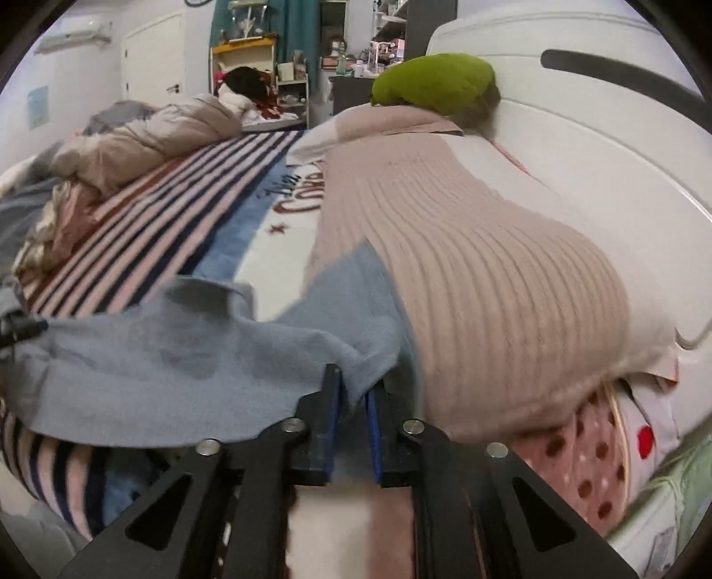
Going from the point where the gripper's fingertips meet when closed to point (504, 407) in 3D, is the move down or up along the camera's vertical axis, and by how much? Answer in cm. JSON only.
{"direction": "down", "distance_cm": 3.0}

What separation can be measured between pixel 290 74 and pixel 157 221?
2411 mm

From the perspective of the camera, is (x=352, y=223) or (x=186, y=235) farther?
(x=186, y=235)

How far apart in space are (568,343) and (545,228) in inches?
5.22

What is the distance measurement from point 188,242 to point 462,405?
44.6 cm

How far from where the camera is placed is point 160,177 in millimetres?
685

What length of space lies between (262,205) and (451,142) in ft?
1.366

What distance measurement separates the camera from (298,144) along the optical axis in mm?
659

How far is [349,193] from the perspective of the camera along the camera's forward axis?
0.373 meters

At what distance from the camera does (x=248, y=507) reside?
0.043m

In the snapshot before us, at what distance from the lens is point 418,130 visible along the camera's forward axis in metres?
0.538

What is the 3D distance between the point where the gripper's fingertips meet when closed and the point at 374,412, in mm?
49

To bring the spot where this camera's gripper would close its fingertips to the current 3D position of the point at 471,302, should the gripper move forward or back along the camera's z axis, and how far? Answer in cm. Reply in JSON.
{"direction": "forward", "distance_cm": 3.4}

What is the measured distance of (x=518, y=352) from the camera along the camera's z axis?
14.5 cm

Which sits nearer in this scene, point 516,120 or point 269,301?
point 269,301

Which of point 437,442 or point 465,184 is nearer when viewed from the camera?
point 437,442

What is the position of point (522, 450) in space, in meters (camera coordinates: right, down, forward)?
(0.138, 0.117, 0.163)

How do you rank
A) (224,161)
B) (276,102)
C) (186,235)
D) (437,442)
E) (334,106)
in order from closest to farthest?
1. (437,442)
2. (186,235)
3. (224,161)
4. (334,106)
5. (276,102)

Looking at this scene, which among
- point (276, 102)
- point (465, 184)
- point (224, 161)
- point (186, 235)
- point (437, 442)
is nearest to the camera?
point (437, 442)

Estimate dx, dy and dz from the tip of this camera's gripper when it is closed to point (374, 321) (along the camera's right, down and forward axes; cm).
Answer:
(1.3, -2.6, 2.8)

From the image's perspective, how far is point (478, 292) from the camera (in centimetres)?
16.7

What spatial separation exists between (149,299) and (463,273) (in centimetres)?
36.4

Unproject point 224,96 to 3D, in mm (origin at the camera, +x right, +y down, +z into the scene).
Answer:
(-855, -1418, 1334)

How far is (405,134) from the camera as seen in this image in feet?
1.706

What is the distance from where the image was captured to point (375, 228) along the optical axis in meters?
0.270

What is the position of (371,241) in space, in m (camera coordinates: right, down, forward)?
(0.020, -0.057, 0.243)

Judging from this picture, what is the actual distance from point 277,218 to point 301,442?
426mm
